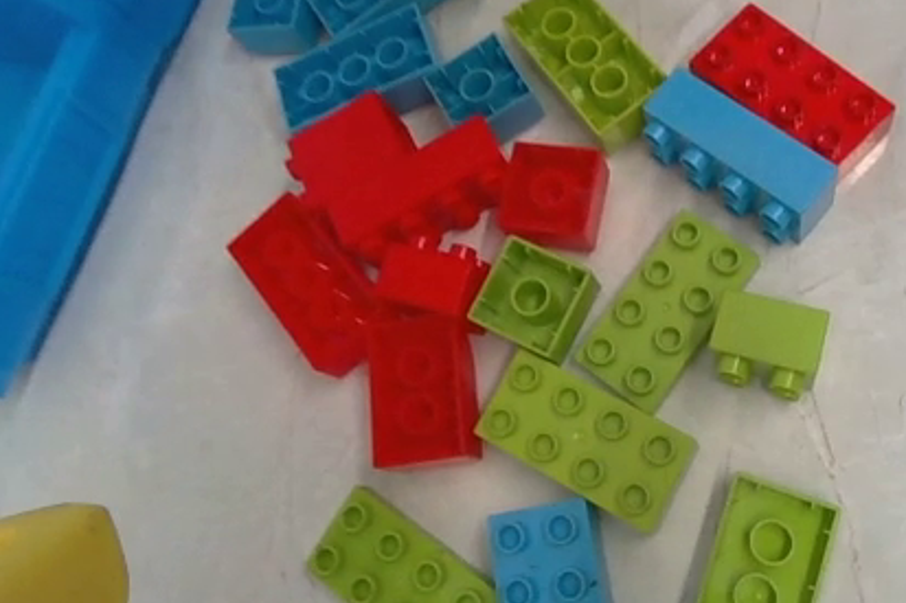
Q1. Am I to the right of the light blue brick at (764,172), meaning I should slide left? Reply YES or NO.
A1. NO

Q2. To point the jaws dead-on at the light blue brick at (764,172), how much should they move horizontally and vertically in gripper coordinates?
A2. right: 68 mm, down: 31 mm

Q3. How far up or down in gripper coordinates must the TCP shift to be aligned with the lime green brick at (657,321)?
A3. down: 80 mm

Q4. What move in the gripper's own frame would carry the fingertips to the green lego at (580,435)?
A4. right: 10 mm, down: 102 mm, forward: 142 mm

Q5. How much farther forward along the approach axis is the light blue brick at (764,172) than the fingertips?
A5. 180 mm

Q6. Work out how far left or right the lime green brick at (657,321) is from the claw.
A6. right: 36 mm

